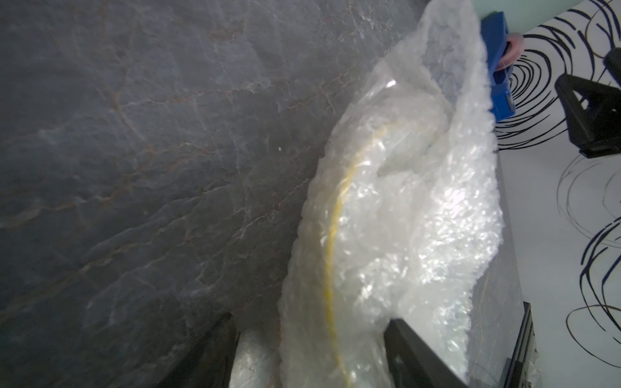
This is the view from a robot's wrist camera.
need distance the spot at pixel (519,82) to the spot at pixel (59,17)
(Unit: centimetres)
About 72.5 cm apart.
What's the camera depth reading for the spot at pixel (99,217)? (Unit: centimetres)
Approximately 7.3 cm.
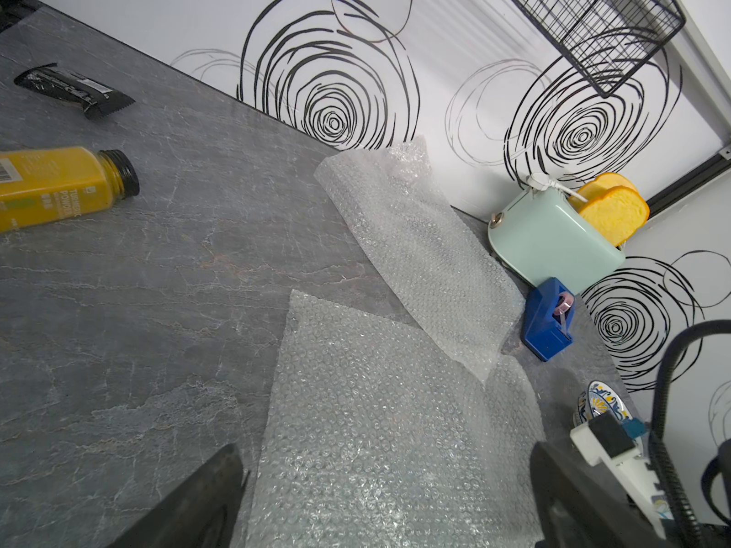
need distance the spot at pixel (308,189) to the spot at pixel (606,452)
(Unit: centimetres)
About 43.7 cm apart.
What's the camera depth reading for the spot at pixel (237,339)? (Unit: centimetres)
Approximately 28.9 cm.
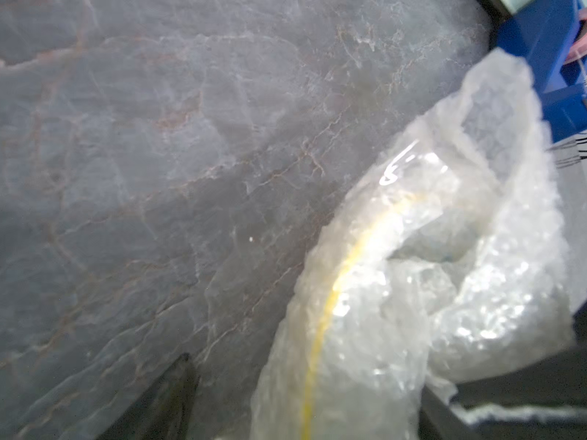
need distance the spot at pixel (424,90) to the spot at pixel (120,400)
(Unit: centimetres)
About 26.0 cm apart.
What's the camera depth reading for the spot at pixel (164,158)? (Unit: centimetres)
Approximately 9.9 cm.
